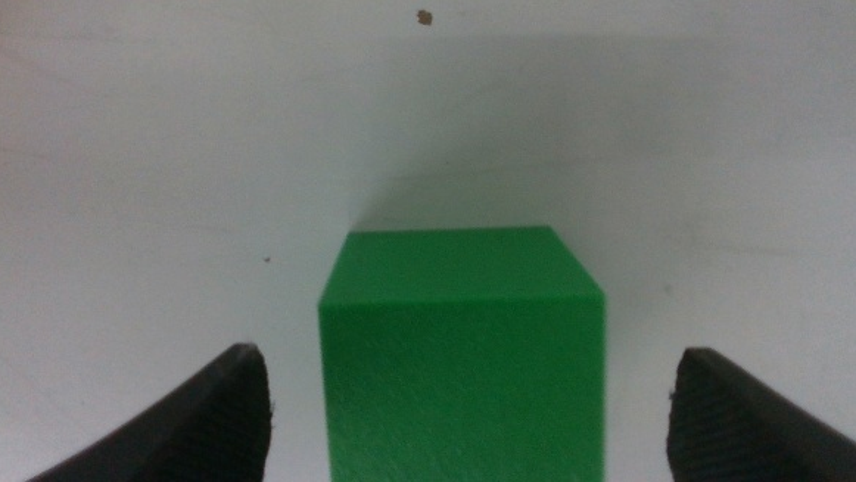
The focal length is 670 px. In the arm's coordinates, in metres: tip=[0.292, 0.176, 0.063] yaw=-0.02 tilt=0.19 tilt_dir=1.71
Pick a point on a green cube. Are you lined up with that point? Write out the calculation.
Green cube: at (461, 350)
Going straight down, the gripper lands at: (471, 389)
Offset right in the picture ≈ -0.002 m
Offset up in the picture ≈ 0.008 m
Picture right, in the arm's axes = (cos(yaw), sin(yaw)) = (cos(-0.02), sin(-0.02)) = (1.000, -0.020)
Picture up, in the arm's axes = (-sin(yaw), cos(yaw)) = (0.020, 1.000)
Move = offset right × picture right + offset up × picture up = -0.002 × (1.000, -0.020) + 0.008 × (0.020, 1.000) = (-0.002, 0.008) m
Target = tip + move = (0.292, 0.176) + (-0.002, 0.008) = (0.290, 0.184) m
Distance to move = √((-0.002)² + 0.008²) = 0.008 m
Lined up (within 0.02 m)? 0.008 < 0.02, so yes
